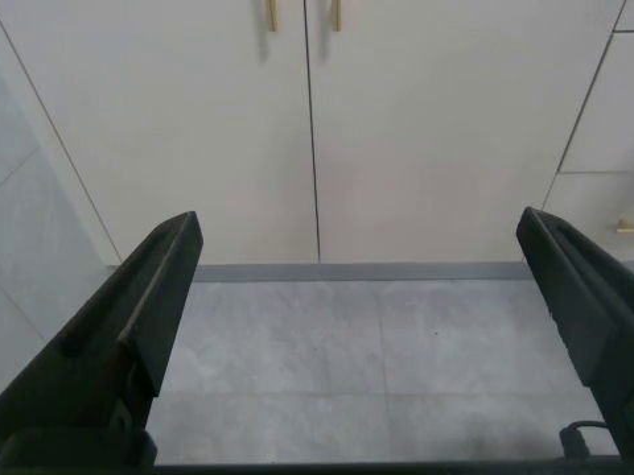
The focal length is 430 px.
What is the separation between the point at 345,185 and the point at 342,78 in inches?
7.55

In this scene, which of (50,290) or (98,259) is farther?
(98,259)

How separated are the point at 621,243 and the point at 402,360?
1.636 feet

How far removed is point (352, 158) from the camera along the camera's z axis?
0.71 metres

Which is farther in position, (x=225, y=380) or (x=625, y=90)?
(x=225, y=380)

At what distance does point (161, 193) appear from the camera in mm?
770

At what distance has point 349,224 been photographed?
814 mm

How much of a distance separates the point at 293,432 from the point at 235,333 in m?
0.25

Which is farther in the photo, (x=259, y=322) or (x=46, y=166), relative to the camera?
(x=259, y=322)

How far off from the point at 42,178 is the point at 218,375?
0.46m

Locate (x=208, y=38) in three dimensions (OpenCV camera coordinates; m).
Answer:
(-0.146, -0.267, 0.582)

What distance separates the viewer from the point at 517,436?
0.71 meters

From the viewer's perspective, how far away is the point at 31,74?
0.62 metres

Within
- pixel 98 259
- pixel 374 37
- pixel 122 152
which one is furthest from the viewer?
pixel 98 259

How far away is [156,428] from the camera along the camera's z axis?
75.9cm

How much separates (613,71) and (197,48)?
585 mm

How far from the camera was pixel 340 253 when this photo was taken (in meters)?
0.87

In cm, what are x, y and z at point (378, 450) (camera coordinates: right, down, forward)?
(10.3, 35.7, 70.7)

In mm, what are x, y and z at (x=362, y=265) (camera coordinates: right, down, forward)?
(102, 63, 954)

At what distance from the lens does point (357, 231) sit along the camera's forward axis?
82.5cm

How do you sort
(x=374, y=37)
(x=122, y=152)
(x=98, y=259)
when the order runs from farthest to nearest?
1. (x=98, y=259)
2. (x=122, y=152)
3. (x=374, y=37)

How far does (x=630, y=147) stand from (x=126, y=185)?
850 millimetres

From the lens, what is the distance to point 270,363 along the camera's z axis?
0.84m
